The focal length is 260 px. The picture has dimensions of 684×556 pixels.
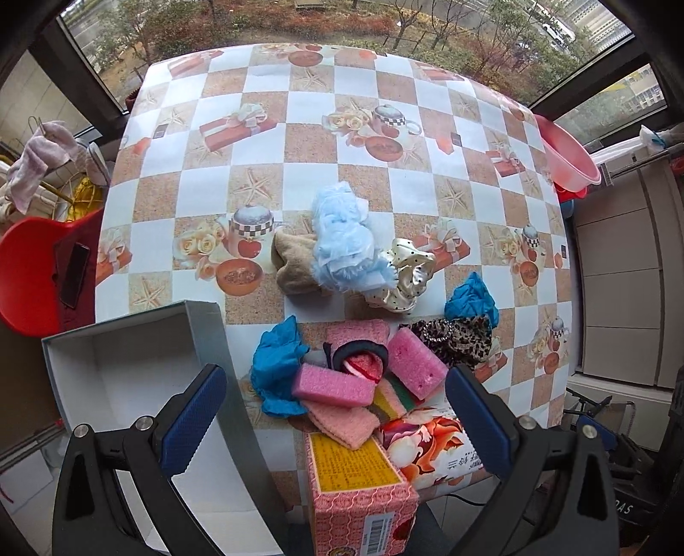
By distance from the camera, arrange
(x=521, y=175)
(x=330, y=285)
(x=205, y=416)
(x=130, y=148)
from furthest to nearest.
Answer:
(x=521, y=175), (x=130, y=148), (x=330, y=285), (x=205, y=416)

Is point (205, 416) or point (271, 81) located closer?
point (205, 416)

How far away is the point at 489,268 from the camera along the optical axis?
1.069ft

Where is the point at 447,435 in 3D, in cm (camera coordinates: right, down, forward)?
(12.2, 15.6, 23.6)

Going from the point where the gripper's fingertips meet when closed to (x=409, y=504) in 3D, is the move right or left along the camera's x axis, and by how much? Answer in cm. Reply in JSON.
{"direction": "right", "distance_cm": 5.4}

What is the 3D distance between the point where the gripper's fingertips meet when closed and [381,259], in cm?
11.5

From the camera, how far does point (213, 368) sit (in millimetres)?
103

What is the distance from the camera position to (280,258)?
0.811 ft

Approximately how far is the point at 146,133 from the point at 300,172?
0.804 ft

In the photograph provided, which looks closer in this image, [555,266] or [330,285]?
[330,285]

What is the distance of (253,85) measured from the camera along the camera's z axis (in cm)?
27.6

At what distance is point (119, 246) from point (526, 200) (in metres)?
0.621

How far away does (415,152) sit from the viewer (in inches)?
12.36

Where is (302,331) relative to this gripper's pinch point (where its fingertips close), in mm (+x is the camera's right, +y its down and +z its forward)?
(-35, 8, 151)

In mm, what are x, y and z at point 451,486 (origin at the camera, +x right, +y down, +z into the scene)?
(181, 301, 295)

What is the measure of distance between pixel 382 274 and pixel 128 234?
30.4cm

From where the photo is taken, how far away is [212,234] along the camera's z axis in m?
0.269

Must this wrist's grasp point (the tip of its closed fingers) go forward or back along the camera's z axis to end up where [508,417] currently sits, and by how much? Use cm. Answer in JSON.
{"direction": "back", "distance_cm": 6.4}

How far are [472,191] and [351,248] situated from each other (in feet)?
0.853

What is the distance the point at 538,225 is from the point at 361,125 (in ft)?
1.129

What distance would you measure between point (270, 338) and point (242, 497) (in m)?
0.229

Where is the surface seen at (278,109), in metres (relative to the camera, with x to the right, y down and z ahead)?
(-0.075, -0.243, 0.284)

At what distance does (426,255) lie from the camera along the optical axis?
24.4 centimetres

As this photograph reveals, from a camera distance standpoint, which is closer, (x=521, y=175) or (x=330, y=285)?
(x=330, y=285)

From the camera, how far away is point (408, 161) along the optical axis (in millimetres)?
311

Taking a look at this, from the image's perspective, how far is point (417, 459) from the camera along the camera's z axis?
0.746 feet

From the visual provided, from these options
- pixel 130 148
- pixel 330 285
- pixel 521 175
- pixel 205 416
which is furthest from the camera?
pixel 521 175
